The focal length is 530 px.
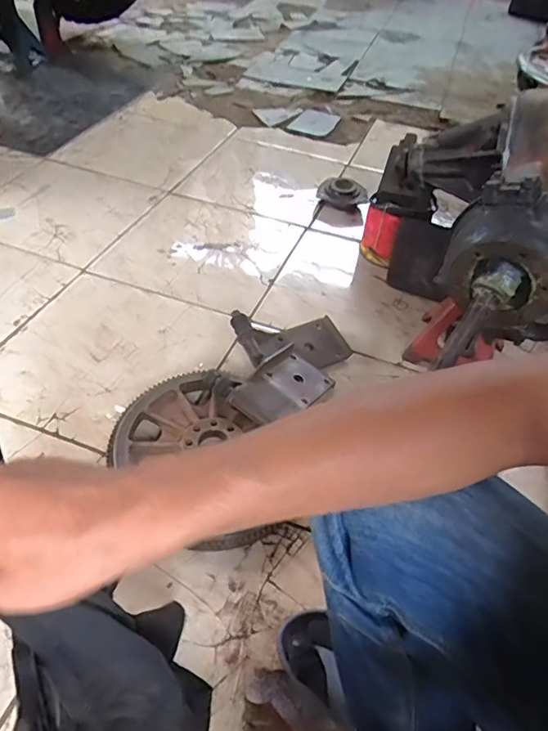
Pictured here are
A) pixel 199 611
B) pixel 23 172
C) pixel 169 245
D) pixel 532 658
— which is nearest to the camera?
pixel 532 658

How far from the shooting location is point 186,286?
1.17 m

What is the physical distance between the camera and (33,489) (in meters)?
0.26

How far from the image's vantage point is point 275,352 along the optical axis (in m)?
0.97

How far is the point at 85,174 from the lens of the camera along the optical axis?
1.46m

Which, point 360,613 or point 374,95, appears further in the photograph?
point 374,95

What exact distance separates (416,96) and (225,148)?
71.6 centimetres

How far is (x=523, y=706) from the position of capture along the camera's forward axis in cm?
33.2

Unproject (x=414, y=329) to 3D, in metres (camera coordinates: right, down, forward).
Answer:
(0.303, -0.079, 1.136)

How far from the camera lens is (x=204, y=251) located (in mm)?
1262

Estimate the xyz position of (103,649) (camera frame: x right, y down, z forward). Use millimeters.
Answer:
(-118, 197, 365)

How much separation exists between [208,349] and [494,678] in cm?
79.4

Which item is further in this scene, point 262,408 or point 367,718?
point 262,408

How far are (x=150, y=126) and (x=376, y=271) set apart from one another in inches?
34.24

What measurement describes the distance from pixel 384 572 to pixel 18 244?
1.16 metres

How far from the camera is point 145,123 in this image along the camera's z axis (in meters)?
1.60

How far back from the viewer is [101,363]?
3.260ft

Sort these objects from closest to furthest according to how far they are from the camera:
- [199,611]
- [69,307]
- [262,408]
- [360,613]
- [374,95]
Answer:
1. [360,613]
2. [199,611]
3. [262,408]
4. [69,307]
5. [374,95]

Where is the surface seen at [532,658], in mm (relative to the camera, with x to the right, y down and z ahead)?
(163, 185, 331)

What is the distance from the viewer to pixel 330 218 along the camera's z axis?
1.42 m

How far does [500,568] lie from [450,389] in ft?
0.40

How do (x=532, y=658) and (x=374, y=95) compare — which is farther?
(x=374, y=95)

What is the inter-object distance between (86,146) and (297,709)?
57.83 inches
